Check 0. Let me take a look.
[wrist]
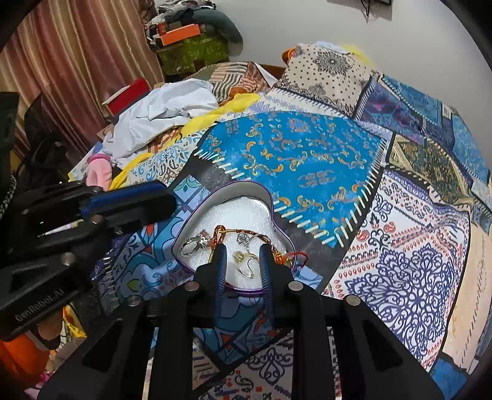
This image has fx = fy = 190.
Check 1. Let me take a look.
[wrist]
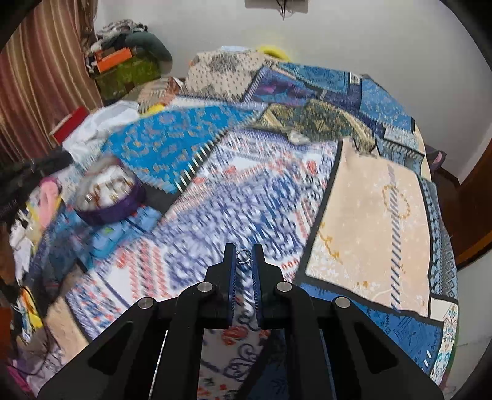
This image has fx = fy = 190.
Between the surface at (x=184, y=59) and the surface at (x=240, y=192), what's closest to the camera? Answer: surface at (x=240, y=192)
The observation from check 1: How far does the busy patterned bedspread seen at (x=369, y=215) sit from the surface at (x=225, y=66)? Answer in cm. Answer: 54.4
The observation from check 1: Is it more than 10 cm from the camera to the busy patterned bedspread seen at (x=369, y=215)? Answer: yes
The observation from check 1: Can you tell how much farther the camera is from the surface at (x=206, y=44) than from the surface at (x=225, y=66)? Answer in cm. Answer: 62.1
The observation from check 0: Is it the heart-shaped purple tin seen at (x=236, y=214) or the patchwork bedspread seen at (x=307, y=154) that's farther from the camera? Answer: patchwork bedspread
